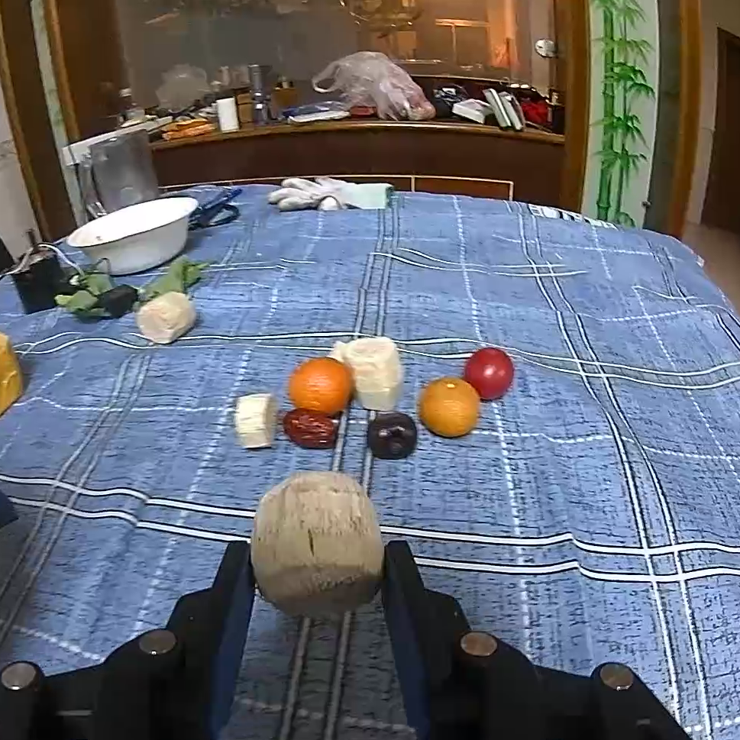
**Question:** depth from camera for the orange at pixel <449, 407>
**Answer:** approximately 0.215 meters

**Question:** Does the orange at pixel <449, 407> measure wider than 0.06 meters across? (Y/N)
**Answer:** N

**Question:** how far away is the reddish fruit at pixel <492, 370> from the camera in this shot
**Answer:** approximately 0.233 meters

